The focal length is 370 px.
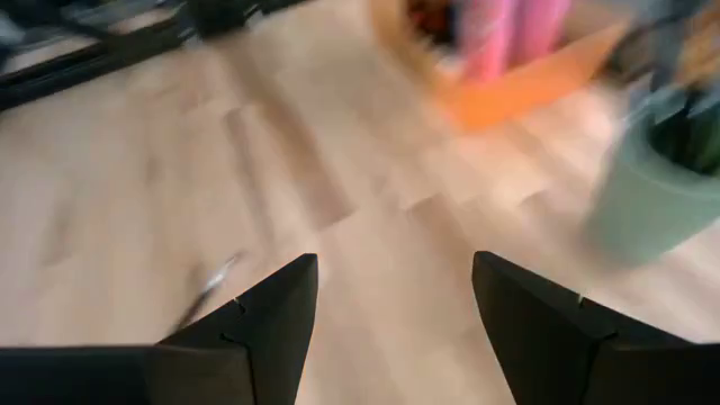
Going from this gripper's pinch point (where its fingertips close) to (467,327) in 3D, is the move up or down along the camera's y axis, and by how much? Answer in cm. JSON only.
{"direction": "down", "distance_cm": 7.4}

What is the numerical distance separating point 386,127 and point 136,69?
437 millimetres

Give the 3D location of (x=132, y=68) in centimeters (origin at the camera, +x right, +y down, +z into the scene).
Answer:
(-37.4, -21.4, 57.3)

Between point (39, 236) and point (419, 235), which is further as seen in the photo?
point (39, 236)

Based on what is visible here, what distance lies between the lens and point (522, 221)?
1.029 ft

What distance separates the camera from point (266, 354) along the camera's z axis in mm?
64

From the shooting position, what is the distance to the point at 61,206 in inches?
15.99

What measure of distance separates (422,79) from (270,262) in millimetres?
264

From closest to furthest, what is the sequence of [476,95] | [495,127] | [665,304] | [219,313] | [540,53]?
[219,313], [665,304], [476,95], [495,127], [540,53]

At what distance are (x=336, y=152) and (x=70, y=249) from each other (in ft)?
0.950

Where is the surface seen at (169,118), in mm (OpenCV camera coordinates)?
(-262, -110, 477)

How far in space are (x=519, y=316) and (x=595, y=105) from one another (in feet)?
1.256

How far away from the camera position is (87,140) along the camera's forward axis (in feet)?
1.559

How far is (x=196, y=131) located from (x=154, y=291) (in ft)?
0.704

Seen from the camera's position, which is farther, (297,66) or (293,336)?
(297,66)

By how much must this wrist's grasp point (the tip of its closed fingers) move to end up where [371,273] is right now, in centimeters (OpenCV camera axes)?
(-0.7, 4.1, 19.5)

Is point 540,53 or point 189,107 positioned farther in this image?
point 189,107

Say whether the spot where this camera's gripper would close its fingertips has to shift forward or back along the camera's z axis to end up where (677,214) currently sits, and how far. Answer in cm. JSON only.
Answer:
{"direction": "forward", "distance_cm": 10.4}

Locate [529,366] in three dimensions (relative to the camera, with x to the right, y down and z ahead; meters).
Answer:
(0.034, 0.035, 0.077)

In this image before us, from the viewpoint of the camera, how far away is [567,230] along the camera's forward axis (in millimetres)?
303

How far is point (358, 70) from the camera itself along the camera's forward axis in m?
0.478

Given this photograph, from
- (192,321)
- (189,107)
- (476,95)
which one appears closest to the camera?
(192,321)

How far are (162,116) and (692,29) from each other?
53.5 centimetres

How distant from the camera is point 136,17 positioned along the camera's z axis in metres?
0.685

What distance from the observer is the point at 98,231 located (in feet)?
1.232

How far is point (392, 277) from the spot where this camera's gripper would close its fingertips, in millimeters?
196

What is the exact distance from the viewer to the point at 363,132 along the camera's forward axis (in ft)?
1.333
